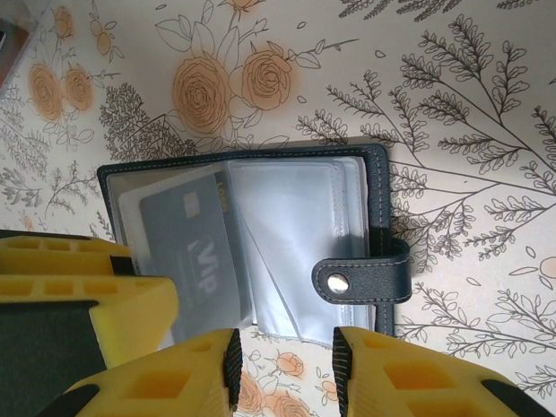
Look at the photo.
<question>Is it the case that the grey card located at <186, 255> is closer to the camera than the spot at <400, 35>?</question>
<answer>no</answer>
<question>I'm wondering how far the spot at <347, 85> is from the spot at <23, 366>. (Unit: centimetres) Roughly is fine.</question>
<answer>14 cm</answer>
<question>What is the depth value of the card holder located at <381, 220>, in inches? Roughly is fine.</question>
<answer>6 in</answer>
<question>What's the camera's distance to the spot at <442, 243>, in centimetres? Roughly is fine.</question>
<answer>14 cm</answer>
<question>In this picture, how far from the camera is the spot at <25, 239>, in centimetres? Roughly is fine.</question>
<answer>14 cm</answer>
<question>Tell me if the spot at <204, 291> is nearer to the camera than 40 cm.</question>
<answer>yes</answer>
